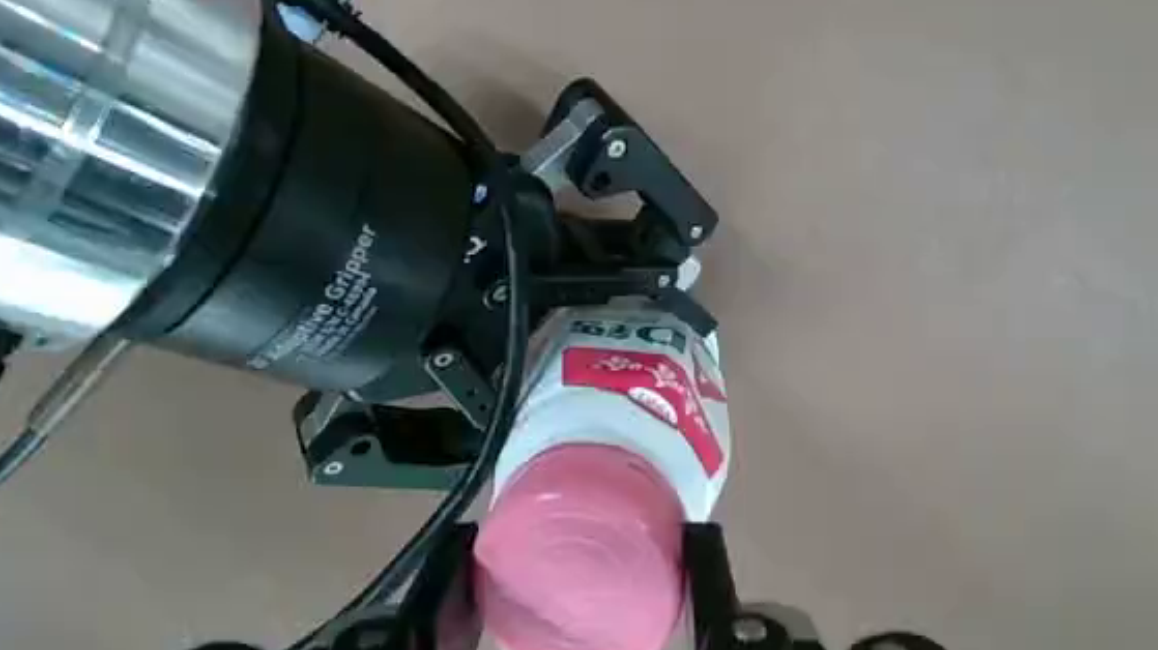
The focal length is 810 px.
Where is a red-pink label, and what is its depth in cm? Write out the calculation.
Position in the image: (653, 379)
Edges: (583, 348), (713, 433)
Apparent size = √((713 - 583)² + (433 - 348)²) = 155 px
Physical size ≈ 4.0 cm
Distance from the camera = focal length × physical size / apparent size = 810 × 4.0 / 155 = 20.9 cm
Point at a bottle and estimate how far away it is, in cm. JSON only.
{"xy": [616, 456], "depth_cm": 15.0}
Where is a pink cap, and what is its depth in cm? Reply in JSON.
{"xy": [579, 549], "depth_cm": 13.8}
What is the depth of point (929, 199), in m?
0.328
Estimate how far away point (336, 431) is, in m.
0.232
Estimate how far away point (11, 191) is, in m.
0.119
